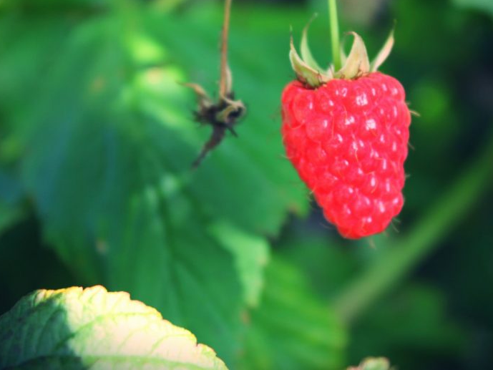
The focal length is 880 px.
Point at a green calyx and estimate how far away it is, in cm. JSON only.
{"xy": [348, 61], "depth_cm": 12.4}
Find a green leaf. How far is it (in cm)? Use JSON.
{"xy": [292, 325], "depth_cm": 18.7}
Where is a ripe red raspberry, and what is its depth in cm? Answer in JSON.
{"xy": [350, 148], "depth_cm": 12.3}
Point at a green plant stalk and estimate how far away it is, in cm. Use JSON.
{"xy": [466, 184], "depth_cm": 20.9}
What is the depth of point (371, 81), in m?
0.12
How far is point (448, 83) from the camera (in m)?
0.24
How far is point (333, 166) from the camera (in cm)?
12.4
